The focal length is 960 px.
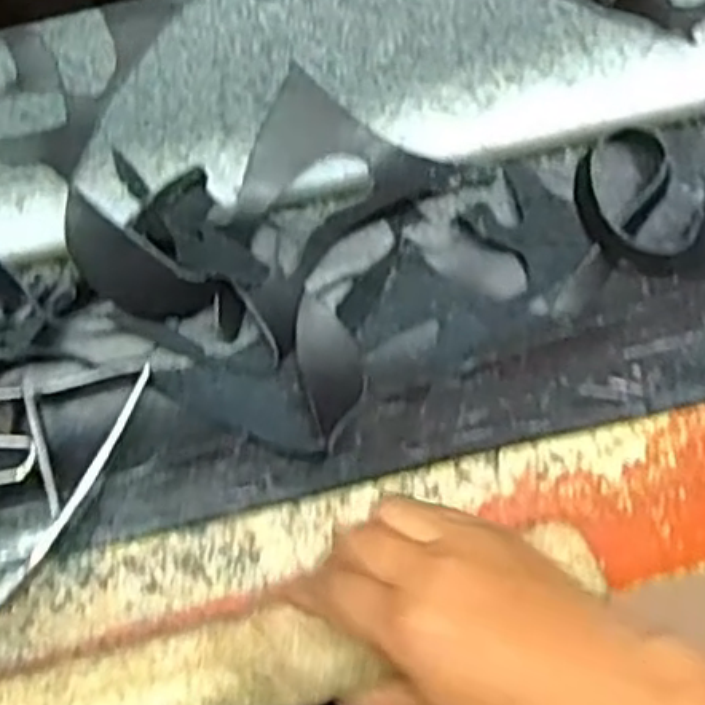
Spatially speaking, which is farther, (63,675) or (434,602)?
(63,675)

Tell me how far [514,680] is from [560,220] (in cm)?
24.6

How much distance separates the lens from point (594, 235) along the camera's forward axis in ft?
1.72

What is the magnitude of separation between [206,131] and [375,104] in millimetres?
88

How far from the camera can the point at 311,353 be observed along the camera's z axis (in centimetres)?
49.3

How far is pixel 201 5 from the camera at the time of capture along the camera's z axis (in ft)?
1.58

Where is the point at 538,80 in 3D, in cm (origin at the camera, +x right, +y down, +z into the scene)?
(9.6, -14.2, 49.7)

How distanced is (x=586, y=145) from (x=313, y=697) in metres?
0.31

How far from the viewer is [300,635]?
0.44m

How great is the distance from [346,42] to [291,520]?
9.54 inches

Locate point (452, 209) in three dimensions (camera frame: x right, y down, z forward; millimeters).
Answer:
(53, -78, 522)

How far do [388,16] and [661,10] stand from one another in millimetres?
143

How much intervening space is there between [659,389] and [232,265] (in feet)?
0.71

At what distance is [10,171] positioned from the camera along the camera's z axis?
459mm

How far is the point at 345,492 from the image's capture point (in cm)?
48.2

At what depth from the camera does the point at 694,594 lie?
1.58 metres

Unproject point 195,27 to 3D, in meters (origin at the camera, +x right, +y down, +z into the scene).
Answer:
(-0.082, -0.170, 0.481)

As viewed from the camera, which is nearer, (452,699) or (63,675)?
(452,699)

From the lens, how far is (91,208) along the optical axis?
0.46m

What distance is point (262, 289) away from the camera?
48.1 cm

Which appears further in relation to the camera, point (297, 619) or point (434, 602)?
point (297, 619)
